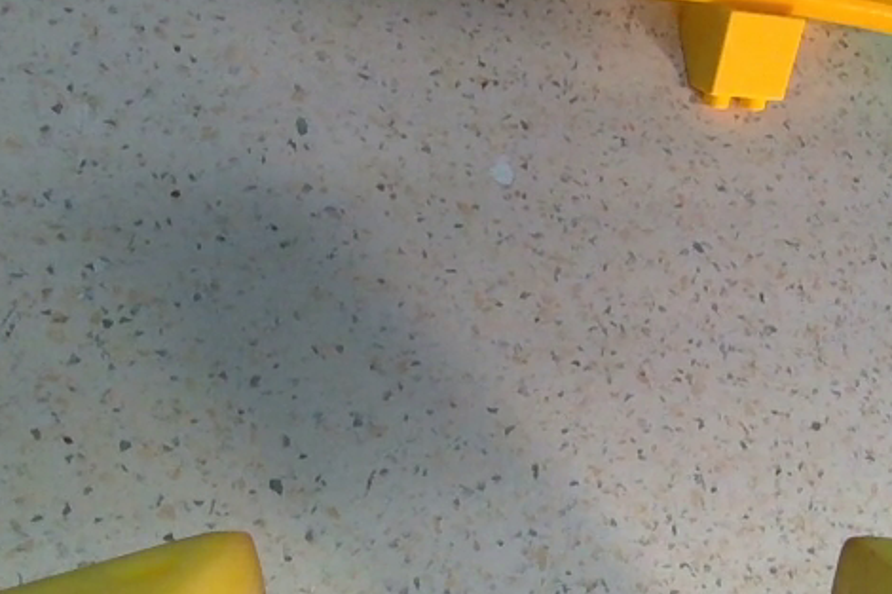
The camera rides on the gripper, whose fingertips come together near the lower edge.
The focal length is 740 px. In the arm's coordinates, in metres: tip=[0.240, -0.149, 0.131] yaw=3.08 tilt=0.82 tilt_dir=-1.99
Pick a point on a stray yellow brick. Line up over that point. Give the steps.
Stray yellow brick: at (744, 57)
Where the gripper would land: (390, 544)
Gap right in the picture ≈ 0.108 m
Gap up in the picture ≈ 0.162 m
Picture right, in the arm's axes = (cos(yaw), sin(yaw)) = (cos(3.08), sin(3.08)) = (-0.998, 0.062)
Picture up, in the arm's axes = (-sin(yaw), cos(yaw)) = (-0.062, -0.998)
Move = gap right * picture right + gap up * picture up = 0.108 * (-0.998, 0.062) + 0.162 * (-0.062, -0.998) = (-0.118, -0.155) m
Target = tip + move = (0.240, -0.149) + (-0.118, -0.155) = (0.122, -0.304) m
Distance to move = sqrt((-0.118)^2 + (-0.155)^2) = 0.195 m
Lined up to begin with (within 0.02 m)? 0.195 >= 0.02, so no
